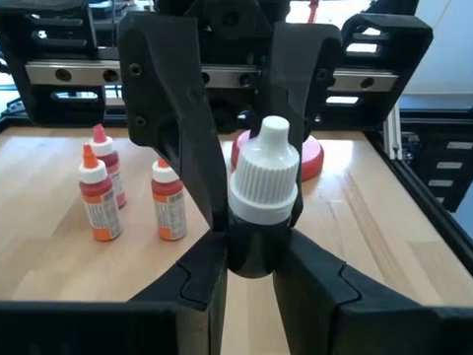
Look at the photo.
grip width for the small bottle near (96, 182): 3.3 centimeters
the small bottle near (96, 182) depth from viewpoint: 33.5 centimeters
